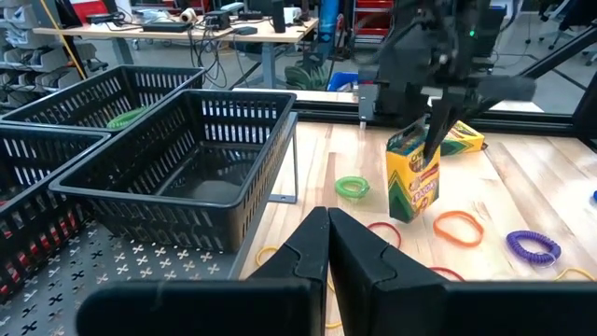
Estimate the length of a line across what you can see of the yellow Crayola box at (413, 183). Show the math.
Real span ≈ 10.7 cm
Edges: (413, 131), (413, 218)
Span in pixels = 218 - 131 = 87 px
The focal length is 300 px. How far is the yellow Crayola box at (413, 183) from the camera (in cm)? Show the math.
Distance from the camera = focal length × real span / span in pixels = 300 × 10.7 / 87 = 36.9 cm
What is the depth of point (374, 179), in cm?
47.9
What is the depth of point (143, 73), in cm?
35.3
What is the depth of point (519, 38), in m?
3.594
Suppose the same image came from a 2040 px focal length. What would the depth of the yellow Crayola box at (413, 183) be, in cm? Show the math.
Distance from the camera = focal length × real span / span in pixels = 2040 × 10.7 / 87 = 250.9 cm
